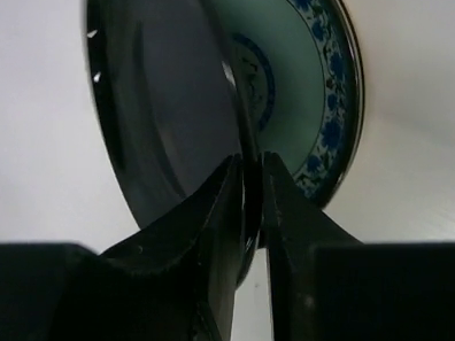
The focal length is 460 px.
Question: From the fingertips, how far forward (along the gripper axis) is the pale blue-green patterned plate at (295, 72)? No need to be exact.
Answer: 6 cm

Question: The pale blue-green patterned plate at (295, 72) is on the left or the right of the end effector?
[a] right
[b] left
Answer: [a] right

